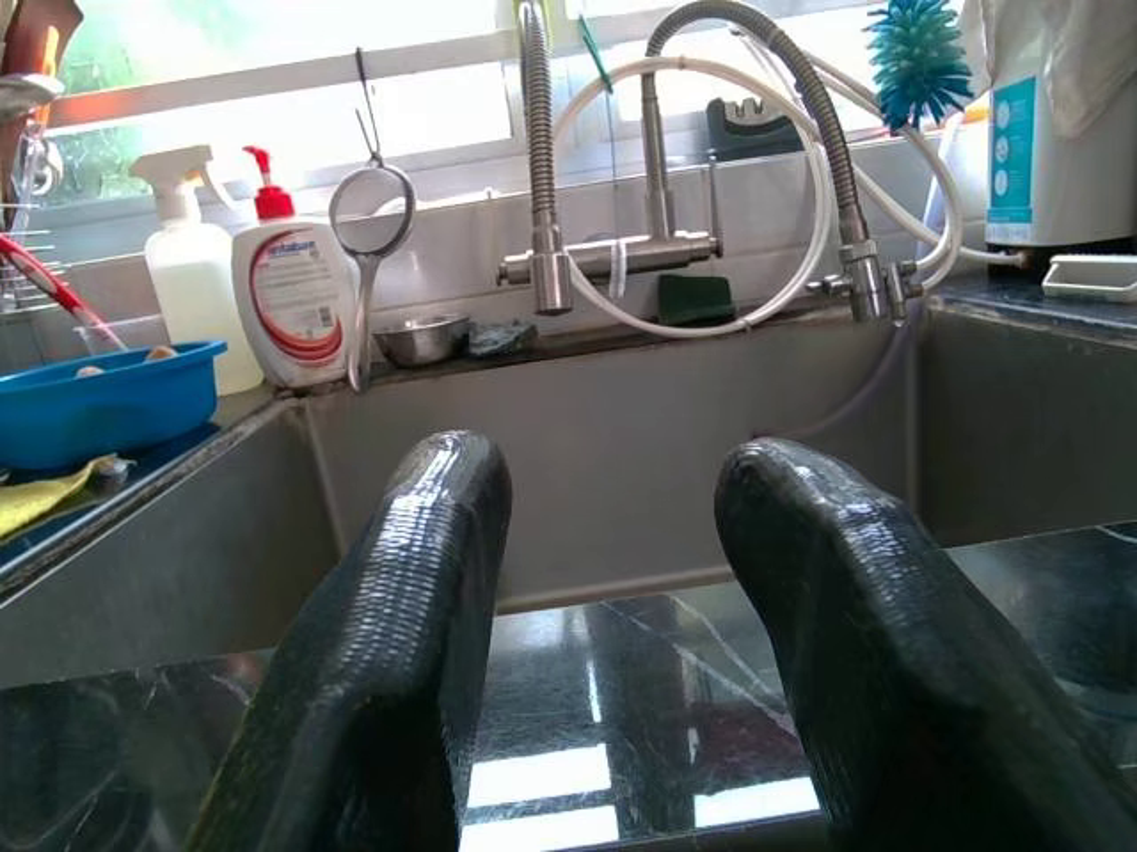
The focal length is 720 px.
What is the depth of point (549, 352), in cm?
58.6
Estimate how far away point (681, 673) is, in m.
0.145
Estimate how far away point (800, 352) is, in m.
0.585
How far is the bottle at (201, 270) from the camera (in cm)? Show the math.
True size ≈ 6.6 cm
Edge pixels: (153, 281), (230, 265)
Apparent size = √((230 − 153)² + (281 − 265)²) = 79 px
Depth = focal length × true size / apparent size = 720 × 6.6 / 79 = 60.2 cm
